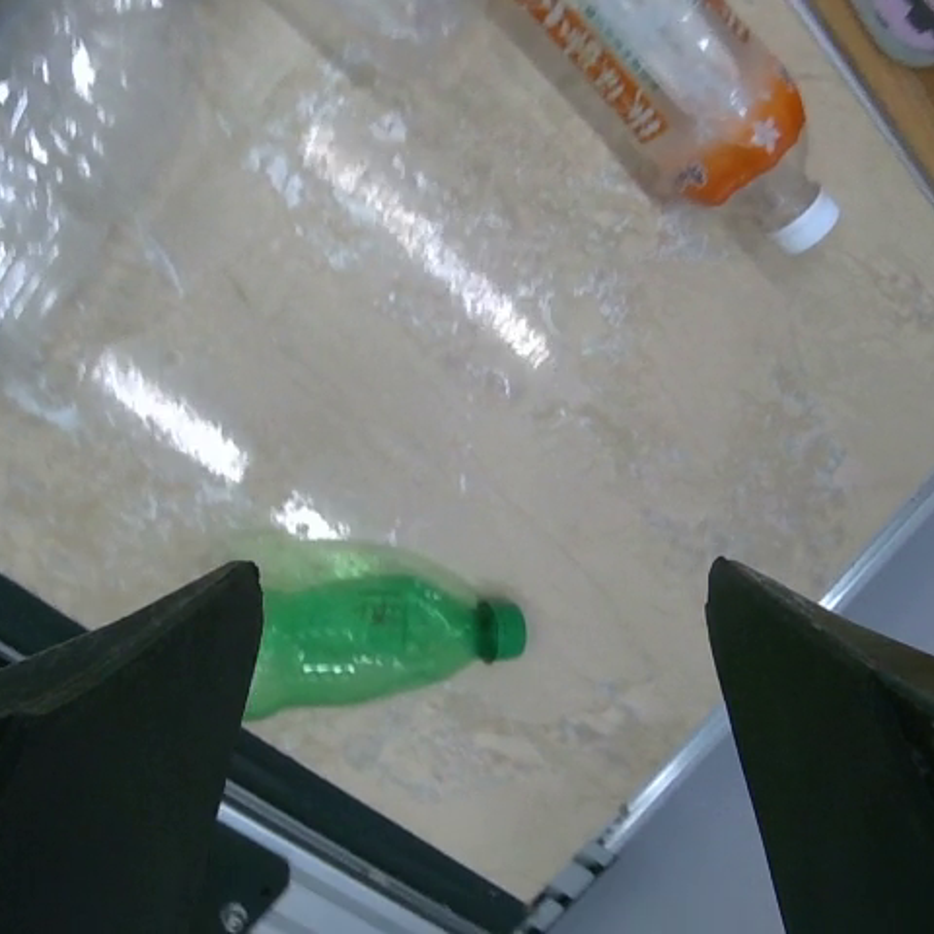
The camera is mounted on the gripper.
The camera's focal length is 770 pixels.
If the image's left-right axis were kept as is, which side of the green bottle seen at 364,621 would the orange bottle seen at 693,102 be on: right or left? -> right
For the orange bottle seen at 693,102 to switch to the other side of the gripper, must it move right or left in the camera's view? -> left
